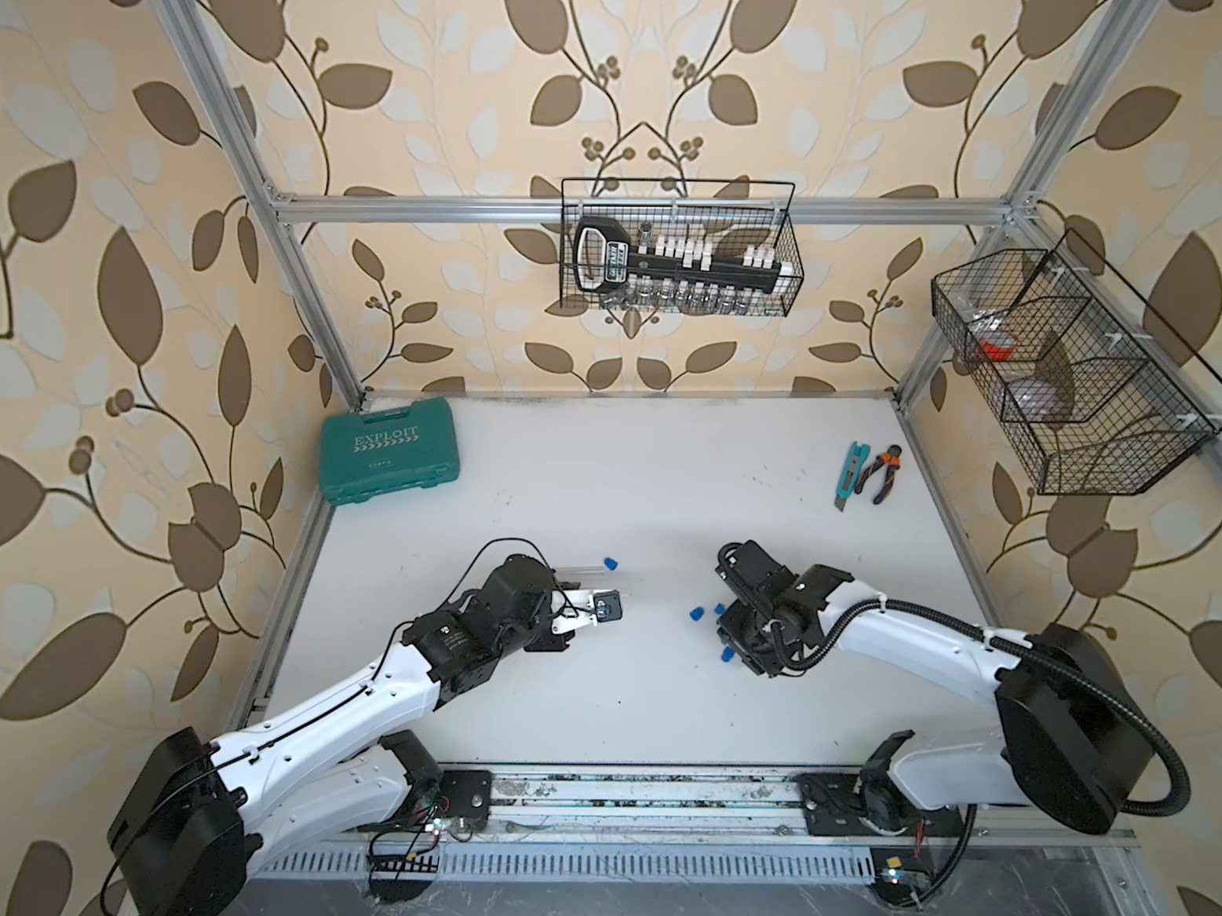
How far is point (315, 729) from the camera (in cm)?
47.2
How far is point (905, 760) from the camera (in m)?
0.627
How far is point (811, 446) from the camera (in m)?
1.133
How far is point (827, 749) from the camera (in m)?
0.801
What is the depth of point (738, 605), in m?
0.800
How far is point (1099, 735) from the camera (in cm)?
44.1
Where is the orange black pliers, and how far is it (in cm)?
(890, 461), 110.5 cm
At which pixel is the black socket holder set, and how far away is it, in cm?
(604, 259), 86.3 cm
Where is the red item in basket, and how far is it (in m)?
(997, 345), 0.823 m
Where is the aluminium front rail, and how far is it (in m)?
(543, 804), 0.766 m
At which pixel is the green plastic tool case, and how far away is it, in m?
(372, 452), 1.074 m
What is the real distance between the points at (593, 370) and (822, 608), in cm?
74.6
